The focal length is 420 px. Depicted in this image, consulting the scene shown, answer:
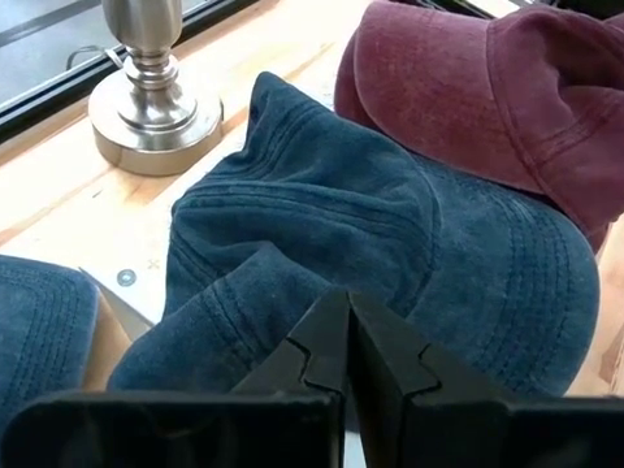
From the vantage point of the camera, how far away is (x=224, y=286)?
17.7cm

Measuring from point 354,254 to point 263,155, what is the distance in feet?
0.274

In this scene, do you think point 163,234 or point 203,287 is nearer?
point 203,287

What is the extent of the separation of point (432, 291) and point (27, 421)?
17.1cm

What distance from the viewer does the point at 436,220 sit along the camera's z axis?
0.194 meters

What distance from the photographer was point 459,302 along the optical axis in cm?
18.8

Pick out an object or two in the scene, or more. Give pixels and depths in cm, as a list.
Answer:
- blue cap (406, 234): 18.1 cm
- maroon cap (508, 90): 23.6 cm

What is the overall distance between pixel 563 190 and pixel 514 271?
0.071 m

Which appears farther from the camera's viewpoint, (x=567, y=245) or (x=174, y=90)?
(x=174, y=90)

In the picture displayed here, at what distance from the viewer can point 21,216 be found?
0.369m

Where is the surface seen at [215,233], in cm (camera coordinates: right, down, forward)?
(-4.9, 0.0, 21.0)

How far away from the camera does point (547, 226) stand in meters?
0.210

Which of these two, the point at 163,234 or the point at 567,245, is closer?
the point at 567,245

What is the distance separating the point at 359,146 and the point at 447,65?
0.089 metres

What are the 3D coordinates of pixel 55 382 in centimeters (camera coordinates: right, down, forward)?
(-17.4, 10.1, 27.8)

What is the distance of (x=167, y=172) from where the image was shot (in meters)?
0.418

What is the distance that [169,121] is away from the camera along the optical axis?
0.407m

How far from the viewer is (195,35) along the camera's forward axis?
21.39 inches
